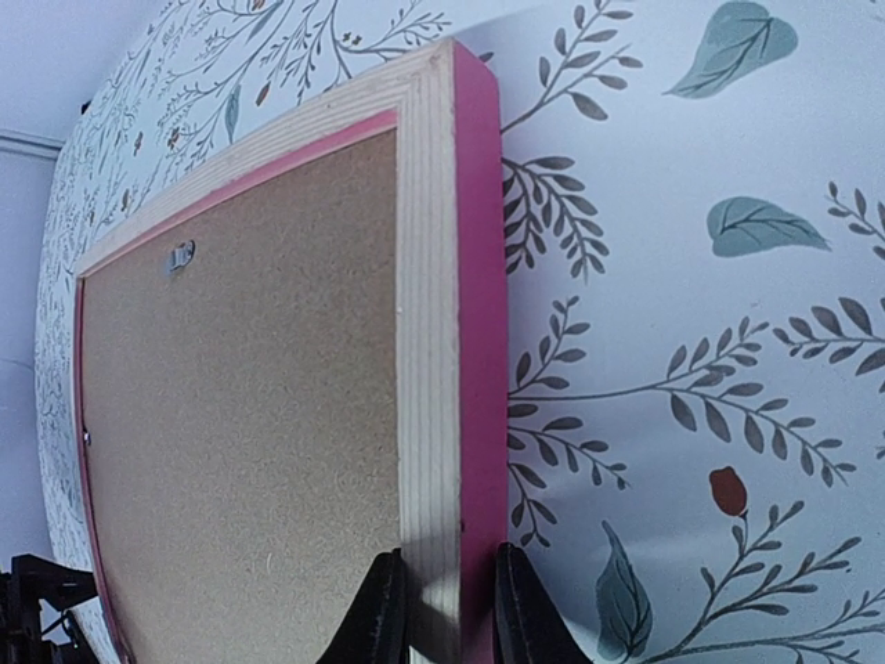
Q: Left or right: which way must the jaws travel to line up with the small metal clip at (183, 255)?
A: Left
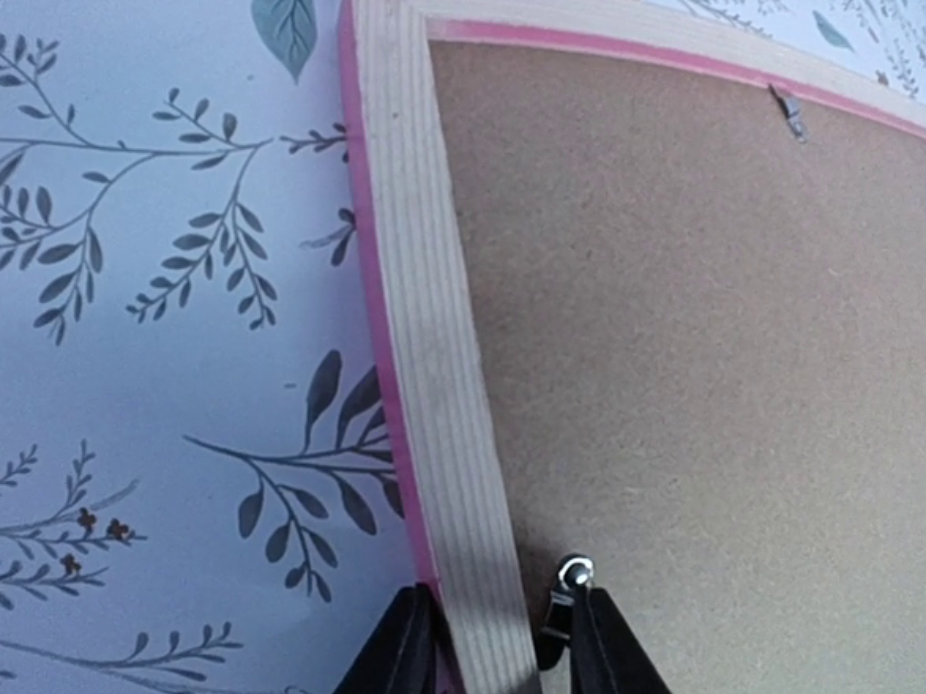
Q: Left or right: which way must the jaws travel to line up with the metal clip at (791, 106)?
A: Right
